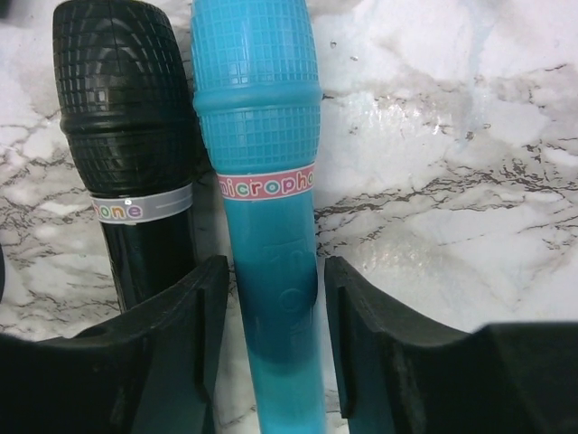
Okay, the spot at pixel x=366, y=197 versus the spot at pixel x=237, y=28: which one's closer to the camera?
A. the spot at pixel x=237, y=28
B. the spot at pixel x=366, y=197
A

Okay, the spot at pixel x=485, y=250 versus the spot at pixel x=146, y=258: which one's closer to the camera?
A. the spot at pixel x=485, y=250
B. the spot at pixel x=146, y=258
B

Okay, the spot at pixel x=52, y=360 versus the spot at pixel x=480, y=181: which one's closer to the camera?
A. the spot at pixel x=480, y=181
B. the spot at pixel x=52, y=360
B

The spot at pixel x=396, y=179 — depth?
A. 7.2cm
B. 15.7cm
B

